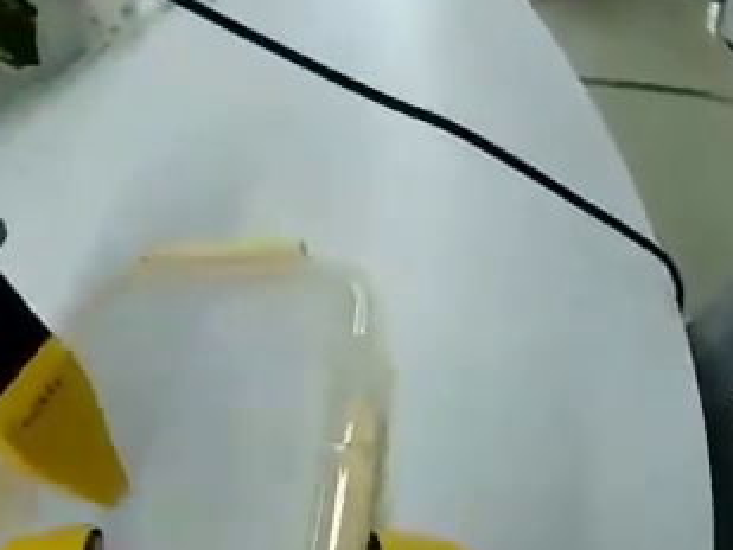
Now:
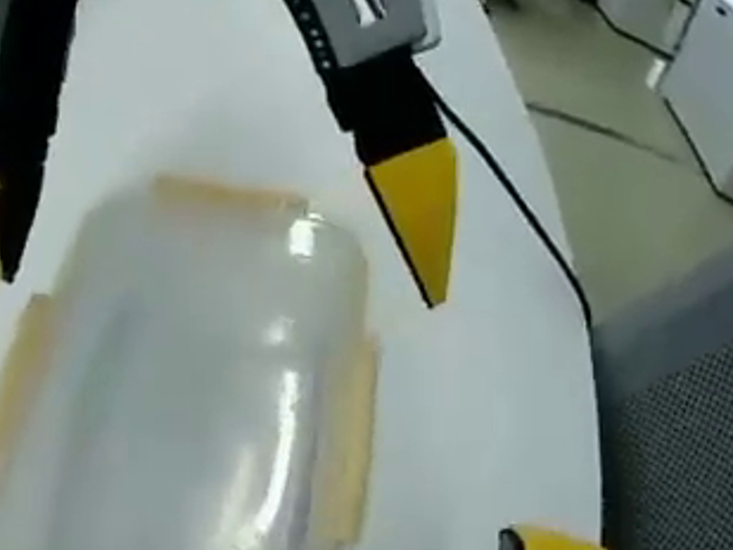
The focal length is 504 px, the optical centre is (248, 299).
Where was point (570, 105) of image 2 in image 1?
[637, 72]
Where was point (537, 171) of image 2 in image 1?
[602, 159]
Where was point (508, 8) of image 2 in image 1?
out of view
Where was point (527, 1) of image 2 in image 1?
out of view
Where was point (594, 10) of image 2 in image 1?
out of view
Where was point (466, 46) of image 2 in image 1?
[504, 34]
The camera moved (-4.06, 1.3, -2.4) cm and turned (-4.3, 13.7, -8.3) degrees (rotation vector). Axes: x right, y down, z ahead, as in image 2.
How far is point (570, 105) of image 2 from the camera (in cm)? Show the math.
Same point in image 1: (637, 72)
Lens distortion: too large to triangulate
Depth by eye ≈ 178.3 cm
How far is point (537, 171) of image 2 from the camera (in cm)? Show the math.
Same point in image 1: (602, 159)
Lens distortion: too large to triangulate
Depth by eye ≈ 31.3 cm
